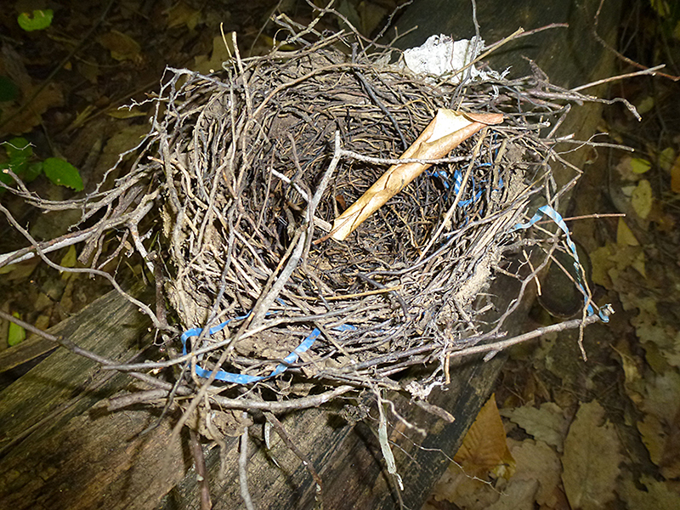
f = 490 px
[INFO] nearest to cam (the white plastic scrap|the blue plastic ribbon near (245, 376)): The blue plastic ribbon
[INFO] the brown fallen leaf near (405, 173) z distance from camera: 191 mm
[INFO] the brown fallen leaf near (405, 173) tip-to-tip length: 80 mm
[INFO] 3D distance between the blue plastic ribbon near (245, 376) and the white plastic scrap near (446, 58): 171 mm
